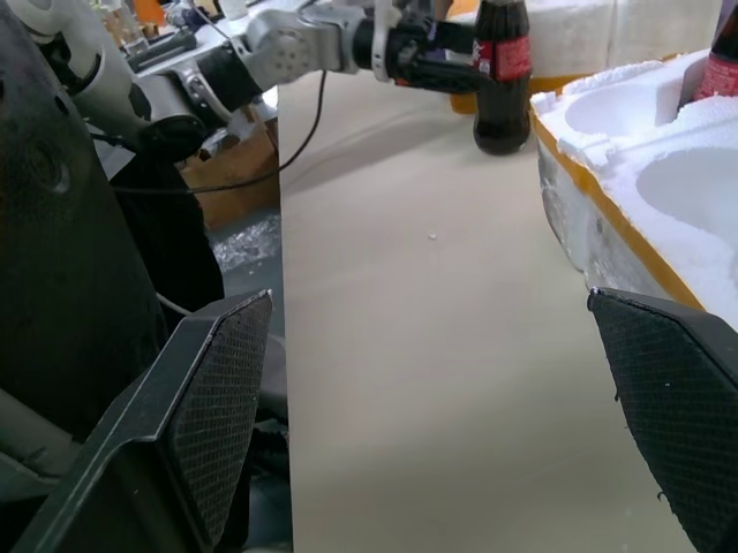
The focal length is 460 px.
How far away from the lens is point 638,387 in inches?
3.31

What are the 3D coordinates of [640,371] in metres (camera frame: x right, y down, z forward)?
(0.051, 0.017, 0.083)

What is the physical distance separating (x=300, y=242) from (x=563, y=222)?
25.4 cm

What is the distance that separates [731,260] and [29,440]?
346 millimetres

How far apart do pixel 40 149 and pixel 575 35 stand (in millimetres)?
450

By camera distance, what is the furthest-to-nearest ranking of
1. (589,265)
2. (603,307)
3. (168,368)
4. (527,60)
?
(527,60)
(589,265)
(603,307)
(168,368)

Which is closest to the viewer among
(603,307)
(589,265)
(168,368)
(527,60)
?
(168,368)

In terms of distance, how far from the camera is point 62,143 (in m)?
0.267

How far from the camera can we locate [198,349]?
69 mm

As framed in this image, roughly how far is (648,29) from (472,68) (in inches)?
6.58

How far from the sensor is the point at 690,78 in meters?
0.300

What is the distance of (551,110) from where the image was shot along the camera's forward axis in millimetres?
311

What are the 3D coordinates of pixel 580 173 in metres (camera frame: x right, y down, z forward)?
(0.127, -0.061, 0.265)

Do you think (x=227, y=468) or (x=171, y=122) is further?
(x=171, y=122)

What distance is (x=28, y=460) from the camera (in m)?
0.235

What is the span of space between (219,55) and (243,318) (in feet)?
1.440

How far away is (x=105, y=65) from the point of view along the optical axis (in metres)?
0.382

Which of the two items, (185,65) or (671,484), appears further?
(185,65)

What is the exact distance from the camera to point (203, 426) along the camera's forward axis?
0.065 m

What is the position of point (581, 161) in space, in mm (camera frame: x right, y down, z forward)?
(127, -67, 262)

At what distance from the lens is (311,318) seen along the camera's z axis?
395 millimetres

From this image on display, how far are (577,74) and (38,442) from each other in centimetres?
52.8
